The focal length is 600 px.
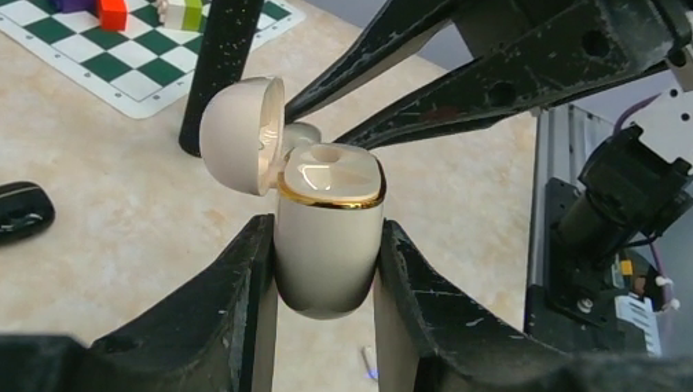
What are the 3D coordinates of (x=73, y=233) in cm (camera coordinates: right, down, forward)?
(-20.0, 2.7, 42.9)

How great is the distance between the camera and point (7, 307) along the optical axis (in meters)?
0.38

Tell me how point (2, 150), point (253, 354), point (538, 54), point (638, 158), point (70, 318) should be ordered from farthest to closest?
point (638, 158) > point (2, 150) > point (70, 318) > point (538, 54) > point (253, 354)

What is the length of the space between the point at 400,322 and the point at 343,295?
0.03 m

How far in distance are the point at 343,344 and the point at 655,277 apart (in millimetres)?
373

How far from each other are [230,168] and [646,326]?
1.878ft

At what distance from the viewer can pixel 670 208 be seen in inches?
20.66

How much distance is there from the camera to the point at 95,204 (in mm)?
454

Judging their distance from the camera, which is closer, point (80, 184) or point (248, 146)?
point (248, 146)

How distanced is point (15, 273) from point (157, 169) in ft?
0.47

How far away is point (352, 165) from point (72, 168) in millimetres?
413

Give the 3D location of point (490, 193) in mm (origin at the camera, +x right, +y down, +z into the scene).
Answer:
(154, -4, 649)

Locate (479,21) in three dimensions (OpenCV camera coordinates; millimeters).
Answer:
(44, -58, 196)

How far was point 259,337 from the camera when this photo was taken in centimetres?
10.3

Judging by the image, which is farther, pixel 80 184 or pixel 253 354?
pixel 80 184

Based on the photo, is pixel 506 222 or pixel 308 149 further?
pixel 506 222

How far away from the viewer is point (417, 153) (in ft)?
2.14

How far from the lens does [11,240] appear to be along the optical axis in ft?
1.31

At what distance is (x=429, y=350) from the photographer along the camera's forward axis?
74 mm

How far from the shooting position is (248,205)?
510 millimetres

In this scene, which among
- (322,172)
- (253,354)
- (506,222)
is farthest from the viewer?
(506,222)

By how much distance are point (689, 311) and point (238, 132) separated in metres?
0.65

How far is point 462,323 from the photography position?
85 millimetres
